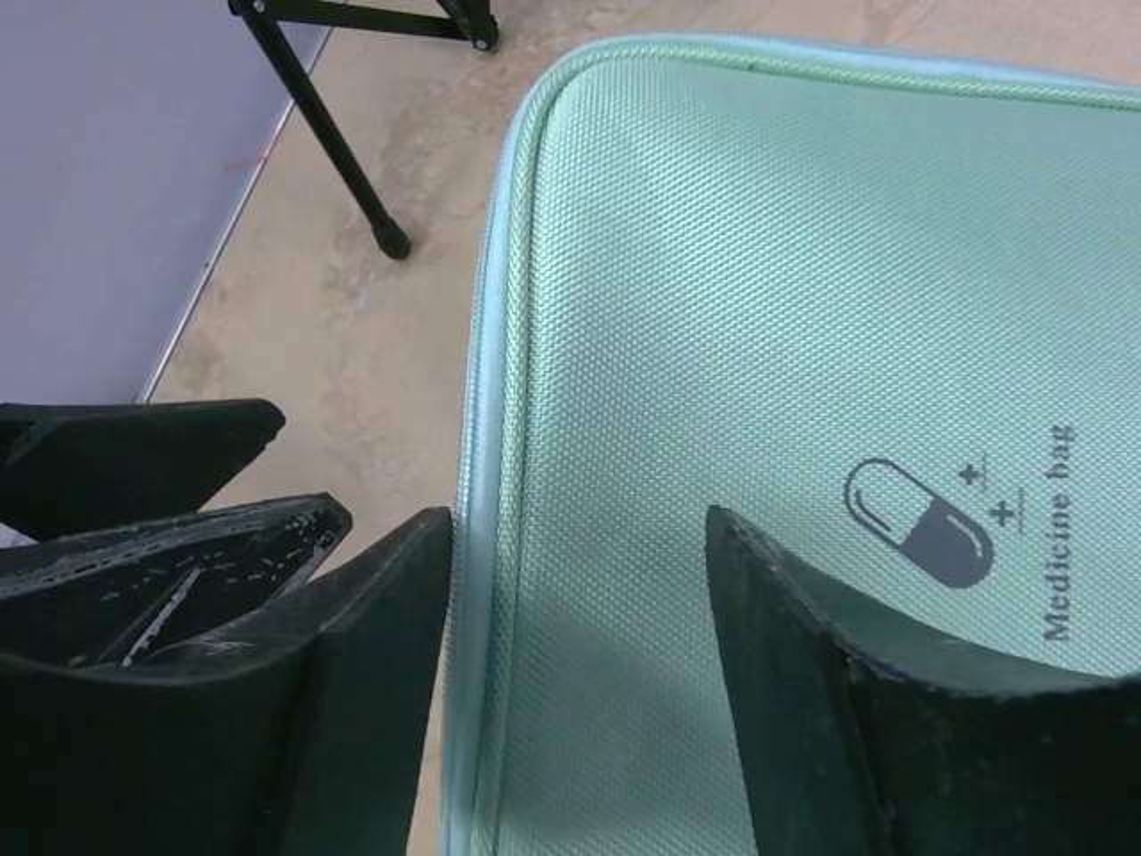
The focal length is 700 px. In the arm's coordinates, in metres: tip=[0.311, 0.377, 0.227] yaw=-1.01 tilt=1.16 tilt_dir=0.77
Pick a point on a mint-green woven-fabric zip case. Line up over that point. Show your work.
Mint-green woven-fabric zip case: at (813, 289)
Going straight down, the gripper lands at: (578, 523)
Offset right in the picture: about 0.048 m
Offset up in the picture: about 0.059 m
Picture right, in the arm's axes = (cos(yaw), sin(yaw)) = (cos(-1.01), sin(-1.01)) = (0.532, -0.847)
Picture up, in the arm's axes = (-sin(yaw), cos(yaw)) = (0.847, 0.532)
Move = offset right * picture right + offset up * picture up = 0.048 * (0.532, -0.847) + 0.059 * (0.847, 0.532) = (0.076, -0.009) m
New position = tip + move = (0.311, 0.377) + (0.076, -0.009) = (0.387, 0.368) m
Distance to move = sqrt(0.076^2 + (-0.009)^2) = 0.077 m
Lined up already (within 0.02 m)? 0.077 >= 0.02, so no
